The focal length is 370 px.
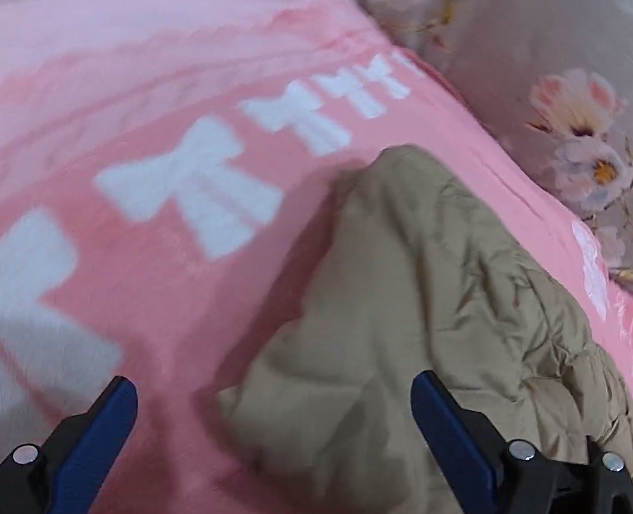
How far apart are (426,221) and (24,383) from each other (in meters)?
0.214

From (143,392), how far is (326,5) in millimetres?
593

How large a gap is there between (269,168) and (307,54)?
0.288 m

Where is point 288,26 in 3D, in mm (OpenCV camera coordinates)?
(-30, -337, 457)

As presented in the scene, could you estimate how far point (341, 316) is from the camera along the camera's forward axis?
0.157 metres

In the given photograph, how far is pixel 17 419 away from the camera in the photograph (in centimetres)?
8.8

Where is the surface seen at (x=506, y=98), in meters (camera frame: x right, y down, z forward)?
(0.402, -0.326, 0.633)

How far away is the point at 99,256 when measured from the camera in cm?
14.5

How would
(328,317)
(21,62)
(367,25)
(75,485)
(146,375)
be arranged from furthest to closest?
(367,25)
(21,62)
(328,317)
(146,375)
(75,485)

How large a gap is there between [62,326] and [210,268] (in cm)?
7.8

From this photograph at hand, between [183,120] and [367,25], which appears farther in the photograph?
[367,25]

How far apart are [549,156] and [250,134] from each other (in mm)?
713

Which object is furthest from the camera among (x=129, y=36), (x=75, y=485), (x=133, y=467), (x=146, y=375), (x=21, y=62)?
(x=129, y=36)

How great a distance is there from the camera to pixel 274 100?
1.014 ft

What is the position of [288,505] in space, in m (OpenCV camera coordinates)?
(-0.009, 0.103, 0.127)

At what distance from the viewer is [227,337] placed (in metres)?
0.159

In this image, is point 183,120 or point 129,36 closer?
point 183,120

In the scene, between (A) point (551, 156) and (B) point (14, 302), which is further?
(A) point (551, 156)

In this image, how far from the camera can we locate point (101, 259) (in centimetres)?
14.5

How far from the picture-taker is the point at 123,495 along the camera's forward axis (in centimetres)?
9.6

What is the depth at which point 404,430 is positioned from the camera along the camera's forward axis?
129 mm

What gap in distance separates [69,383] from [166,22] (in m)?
0.374

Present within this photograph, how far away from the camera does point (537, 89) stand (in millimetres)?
574
